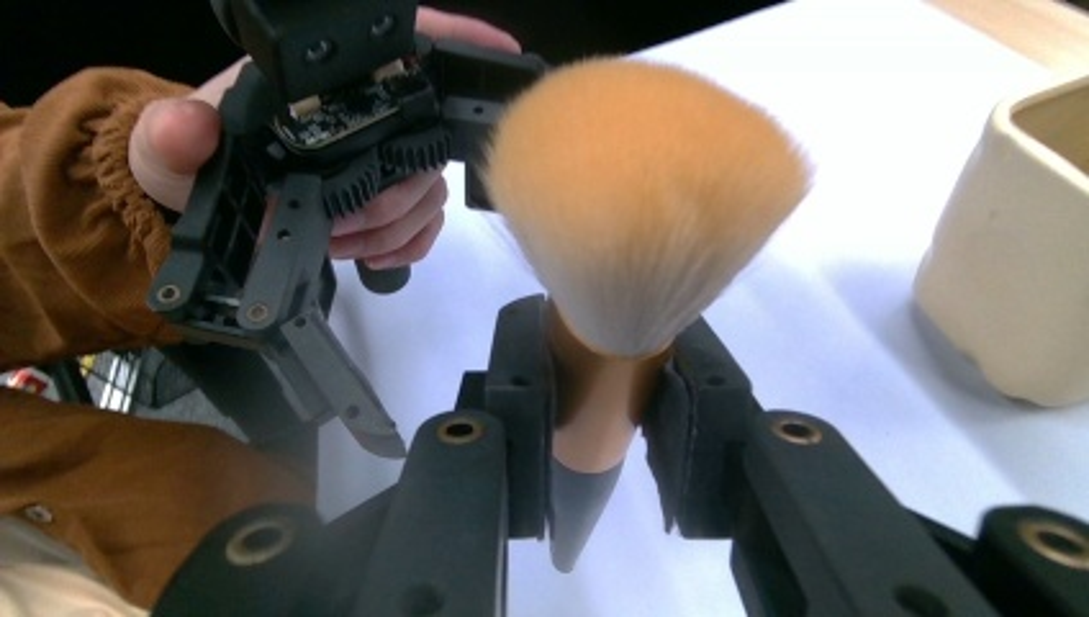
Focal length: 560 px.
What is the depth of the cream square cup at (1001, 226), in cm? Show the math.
Physical span ≈ 11.9 cm
Edge pixels: (1001, 104), (1001, 392)
Apparent span = 392 − 104 = 288 px
Distance from the camera = focal length × physical span ÷ apparent span = 560 × 11.9 ÷ 288 = 23.1 cm
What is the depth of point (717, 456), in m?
0.08
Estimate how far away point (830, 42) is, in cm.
43.1
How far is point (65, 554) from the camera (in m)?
0.32
